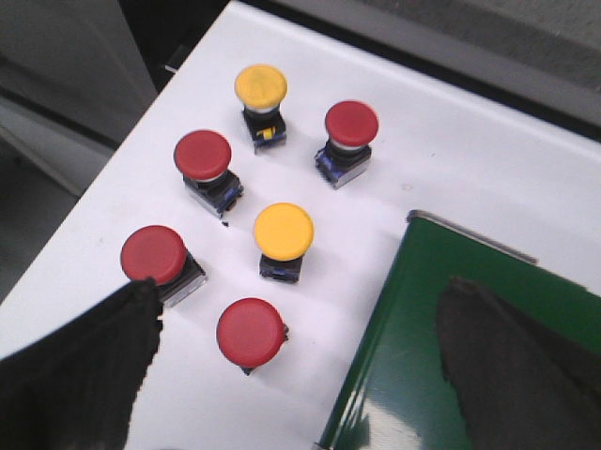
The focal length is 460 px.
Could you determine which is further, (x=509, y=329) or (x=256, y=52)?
(x=256, y=52)

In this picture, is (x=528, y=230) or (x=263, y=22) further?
(x=263, y=22)

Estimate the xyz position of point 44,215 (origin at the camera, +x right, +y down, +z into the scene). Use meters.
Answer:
(-0.625, 0.026, 1.131)

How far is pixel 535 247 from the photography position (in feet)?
1.201

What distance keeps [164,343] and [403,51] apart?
1.071ft

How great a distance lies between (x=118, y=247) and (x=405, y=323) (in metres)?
0.221

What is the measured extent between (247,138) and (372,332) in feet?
0.665

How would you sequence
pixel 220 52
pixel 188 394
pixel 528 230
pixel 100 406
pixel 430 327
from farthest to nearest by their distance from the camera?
pixel 220 52 > pixel 528 230 > pixel 188 394 > pixel 430 327 > pixel 100 406

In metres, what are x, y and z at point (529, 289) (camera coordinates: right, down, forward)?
(0.139, 0.052, 0.284)

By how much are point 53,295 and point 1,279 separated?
0.894 metres

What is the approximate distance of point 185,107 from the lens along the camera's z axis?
1.337 ft

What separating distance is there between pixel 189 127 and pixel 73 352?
343mm

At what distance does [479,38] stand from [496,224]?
148 millimetres

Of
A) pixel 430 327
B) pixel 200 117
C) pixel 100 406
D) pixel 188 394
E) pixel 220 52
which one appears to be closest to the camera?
pixel 100 406

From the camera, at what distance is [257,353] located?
10.15 inches

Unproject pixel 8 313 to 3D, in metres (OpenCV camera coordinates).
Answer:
(-0.210, 0.079, 0.334)

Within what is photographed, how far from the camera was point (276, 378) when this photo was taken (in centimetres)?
32.2

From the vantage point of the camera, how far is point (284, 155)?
0.392m

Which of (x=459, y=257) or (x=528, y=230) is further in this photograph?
(x=528, y=230)

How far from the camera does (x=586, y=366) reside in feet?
0.236

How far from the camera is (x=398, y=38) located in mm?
420

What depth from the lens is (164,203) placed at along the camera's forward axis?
14.64 inches

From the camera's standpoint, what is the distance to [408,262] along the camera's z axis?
0.948 ft
